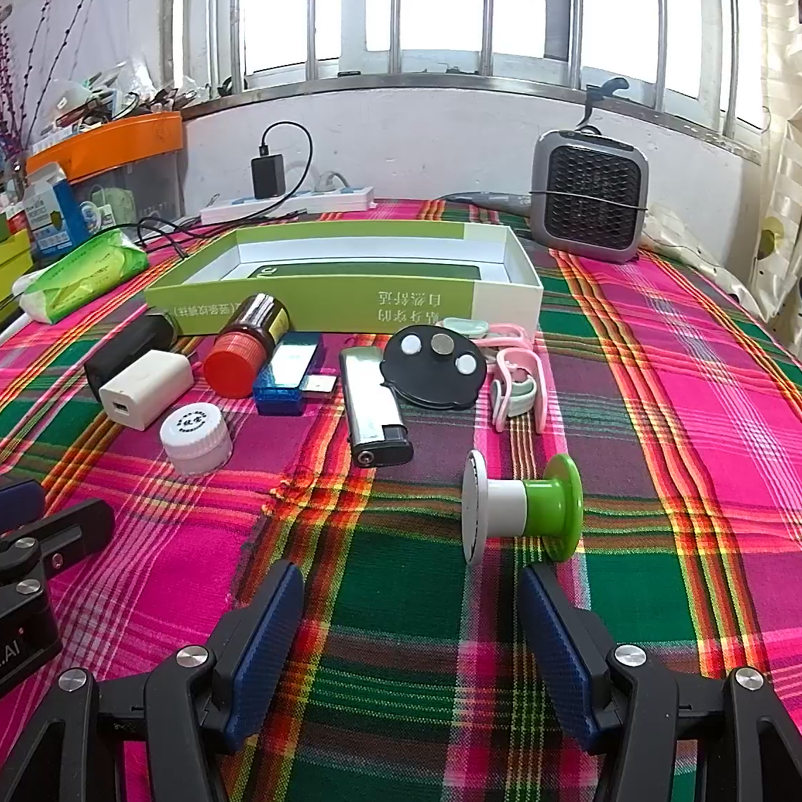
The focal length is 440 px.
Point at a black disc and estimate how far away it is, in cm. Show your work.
Location: (435, 362)
Edges: (384, 348), (481, 386)
Span in the image = √((481 − 384)² + (386 − 348)²) = 104 px
True span ≈ 4.6 cm
Distance from the camera = focal length × true span / span in the image = 440 × 4.6 / 104 = 19.5 cm
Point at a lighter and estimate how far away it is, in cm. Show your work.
Location: (370, 407)
Edges: (347, 414), (396, 401)
Span in the image = √((396 − 347)² + (414 − 401)²) = 51 px
True span ≈ 2.1 cm
Distance from the camera = focal length × true span / span in the image = 440 × 2.1 / 51 = 18.1 cm
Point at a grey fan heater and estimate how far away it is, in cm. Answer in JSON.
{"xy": [591, 192], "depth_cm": 33.0}
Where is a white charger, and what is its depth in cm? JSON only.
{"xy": [147, 385], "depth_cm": 17.2}
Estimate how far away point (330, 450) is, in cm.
16.7
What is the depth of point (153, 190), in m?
0.532
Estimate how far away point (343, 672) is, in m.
0.104
